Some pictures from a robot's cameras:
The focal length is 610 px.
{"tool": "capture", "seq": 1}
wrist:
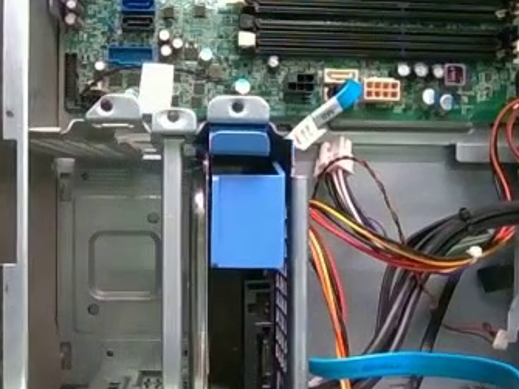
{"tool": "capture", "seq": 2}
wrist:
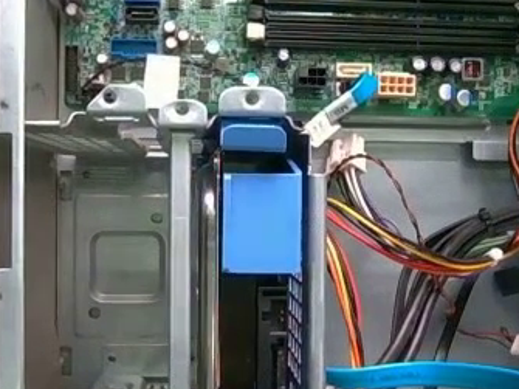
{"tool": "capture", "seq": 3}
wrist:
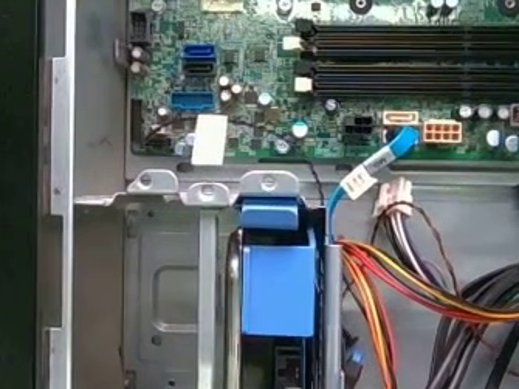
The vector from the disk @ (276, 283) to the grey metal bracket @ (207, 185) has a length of 0.035 meters.
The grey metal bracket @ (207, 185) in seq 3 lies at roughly 0.181 meters from the camera.
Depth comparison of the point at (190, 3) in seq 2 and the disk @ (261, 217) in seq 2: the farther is the point at (190, 3) in seq 2.
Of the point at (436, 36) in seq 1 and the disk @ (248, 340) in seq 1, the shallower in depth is the disk @ (248, 340) in seq 1.
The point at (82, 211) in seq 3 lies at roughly 0.181 meters from the camera.
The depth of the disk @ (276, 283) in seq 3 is 0.179 meters.
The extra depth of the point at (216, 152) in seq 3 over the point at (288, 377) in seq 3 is 0.075 meters.
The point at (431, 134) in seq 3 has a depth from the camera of 0.307 meters.
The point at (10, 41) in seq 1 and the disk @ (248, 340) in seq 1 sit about 0.104 meters from each other.
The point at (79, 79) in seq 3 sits 0.256 meters from the camera.
